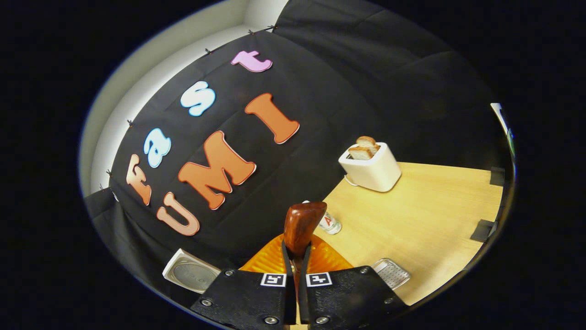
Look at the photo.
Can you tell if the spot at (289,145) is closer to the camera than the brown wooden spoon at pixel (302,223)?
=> No.
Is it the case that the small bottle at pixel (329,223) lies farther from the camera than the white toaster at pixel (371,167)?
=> Yes.
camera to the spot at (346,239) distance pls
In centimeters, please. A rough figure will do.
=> 43 cm.
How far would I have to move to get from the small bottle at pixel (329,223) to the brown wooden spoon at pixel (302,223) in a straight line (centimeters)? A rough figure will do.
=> 40 cm.
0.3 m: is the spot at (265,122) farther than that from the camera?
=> Yes.
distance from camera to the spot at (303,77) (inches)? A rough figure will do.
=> 27 in.
